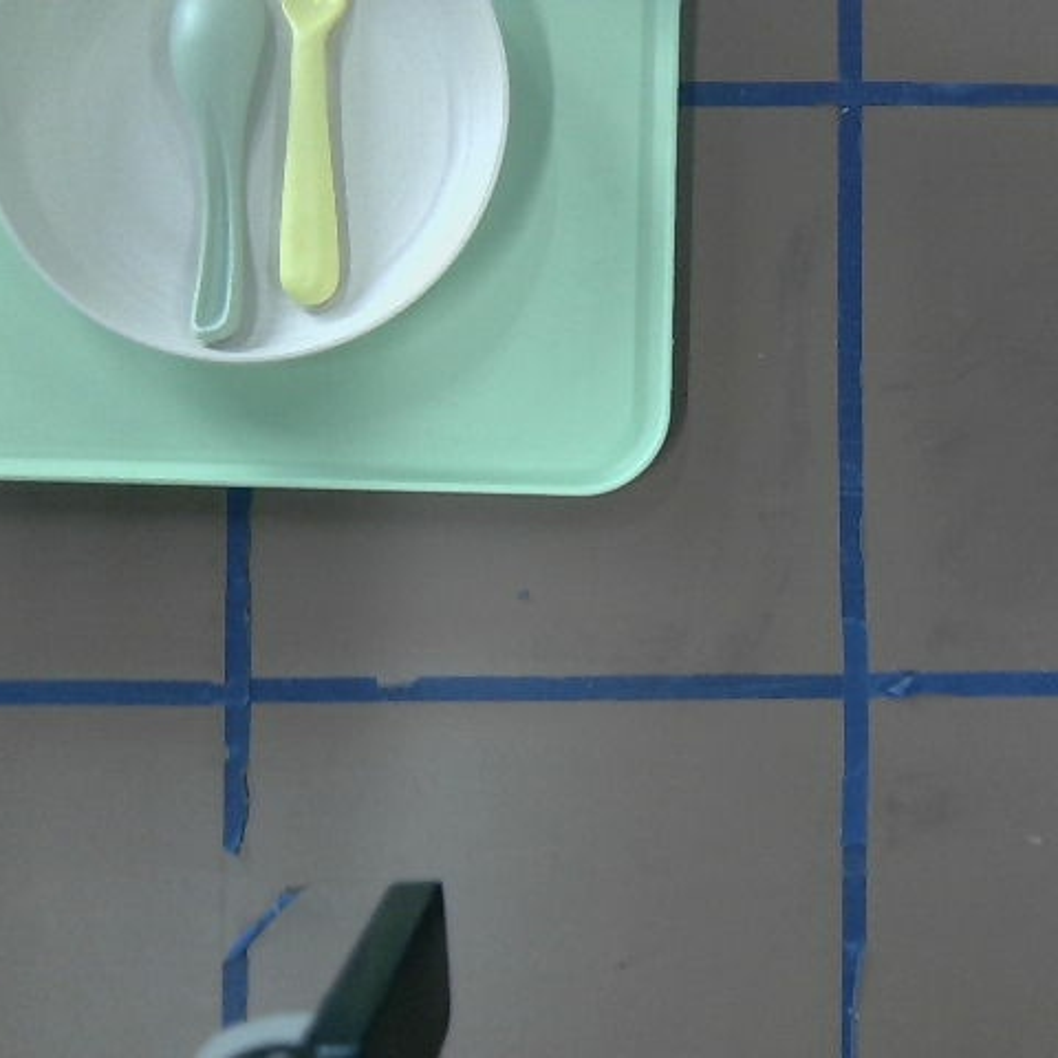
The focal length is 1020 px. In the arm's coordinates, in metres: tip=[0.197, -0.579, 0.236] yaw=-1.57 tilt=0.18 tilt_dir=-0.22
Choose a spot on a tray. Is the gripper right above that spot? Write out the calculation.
Tray: pixel (521, 380)
Going straight down, the gripper lands at: (686, 725)
Gap right in the picture: about -0.064 m
Gap up in the picture: about 0.139 m
Picture right, in the arm's axes = (cos(yaw), sin(yaw)) = (cos(-1.57), sin(-1.57)) = (0.001, -1.000)
Picture up, in the arm's axes = (-sin(yaw), cos(yaw)) = (1.000, 0.001)
Move = gap right * picture right + gap up * picture up = -0.064 * (0.001, -1.000) + 0.139 * (1.000, 0.001) = (0.139, 0.064) m
Goal = tip + move = (0.197, -0.579) + (0.139, 0.064) = (0.336, -0.515) m
Distance to move = sqrt(0.139^2 + 0.064^2) = 0.153 m
Lined up (within 0.02 m)? 0.153 >= 0.02, so no
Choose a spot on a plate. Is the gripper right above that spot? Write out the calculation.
Plate: pixel (84, 148)
Going straight down, the gripper lands at: (686, 725)
Gap right in the picture: about -0.231 m
Gap up in the picture: about 0.230 m
Picture right, in the arm's axes = (cos(yaw), sin(yaw)) = (cos(-1.57), sin(-1.57)) = (0.001, -1.000)
Picture up, in the arm's axes = (-sin(yaw), cos(yaw)) = (1.000, 0.001)
Move = gap right * picture right + gap up * picture up = -0.231 * (0.001, -1.000) + 0.230 * (1.000, 0.001) = (0.230, 0.231) m
Goal = tip + move = (0.197, -0.579) + (0.230, 0.231) = (0.427, -0.348) m
Distance to move = sqrt(0.230^2 + 0.231^2) = 0.326 m
Lined up (within 0.02 m)? 0.326 >= 0.02, so no
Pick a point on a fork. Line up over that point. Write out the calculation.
Fork: pixel (309, 241)
Going straight down, the gripper lands at: (686, 725)
Gap right in the picture: about -0.144 m
Gap up in the picture: about 0.192 m
Picture right, in the arm's axes = (cos(yaw), sin(yaw)) = (cos(-1.57), sin(-1.57)) = (0.001, -1.000)
Picture up, in the arm's axes = (-sin(yaw), cos(yaw)) = (1.000, 0.001)
Move = gap right * picture right + gap up * picture up = -0.144 * (0.001, -1.000) + 0.192 * (1.000, 0.001) = (0.192, 0.144) m
Goal = tip + move = (0.197, -0.579) + (0.192, 0.144) = (0.389, -0.435) m
Distance to move = sqrt(0.192^2 + 0.144^2) = 0.240 m
Already lined up (within 0.02 m)? 0.240 >= 0.02, so no
